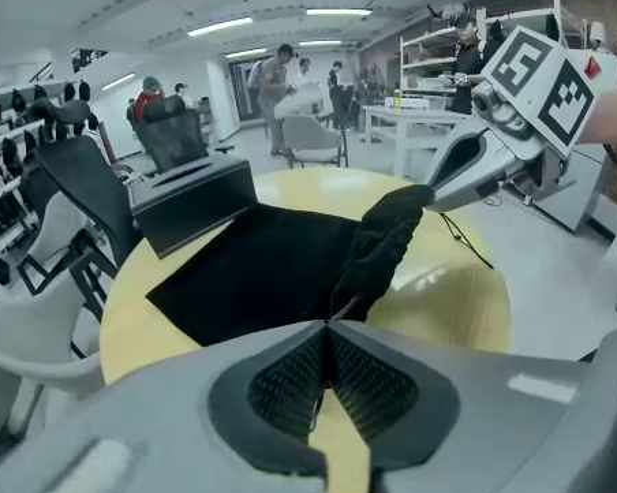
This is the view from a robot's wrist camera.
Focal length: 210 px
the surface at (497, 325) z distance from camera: 6.5 inches.
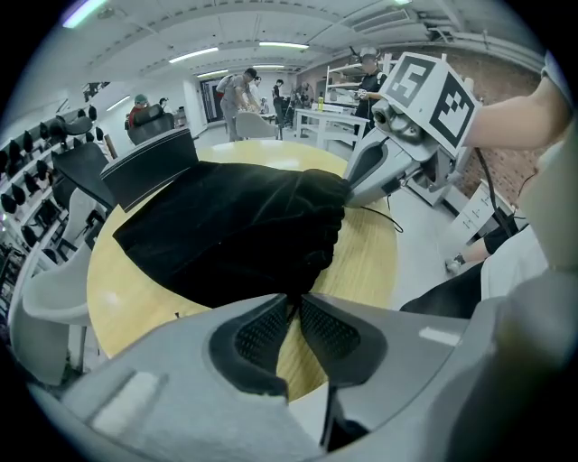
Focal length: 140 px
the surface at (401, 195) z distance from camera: 62.1 inches.
